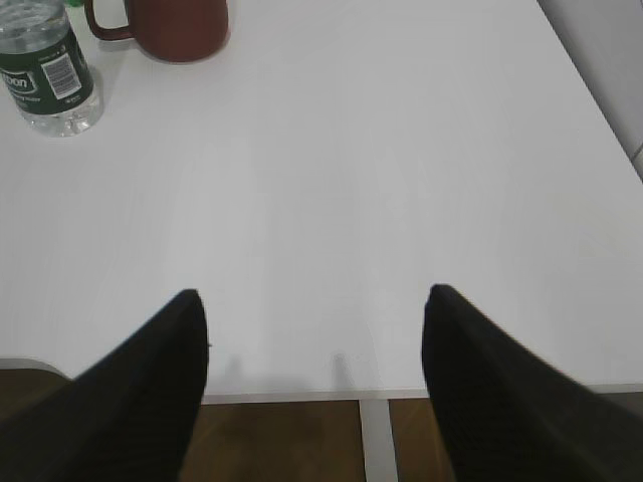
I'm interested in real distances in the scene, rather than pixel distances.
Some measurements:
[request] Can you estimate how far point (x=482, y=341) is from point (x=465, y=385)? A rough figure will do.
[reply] 1 cm
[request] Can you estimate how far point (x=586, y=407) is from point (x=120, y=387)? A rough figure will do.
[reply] 7 cm
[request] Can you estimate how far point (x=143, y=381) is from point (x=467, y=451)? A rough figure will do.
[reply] 6 cm
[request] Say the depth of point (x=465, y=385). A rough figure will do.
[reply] 9 cm
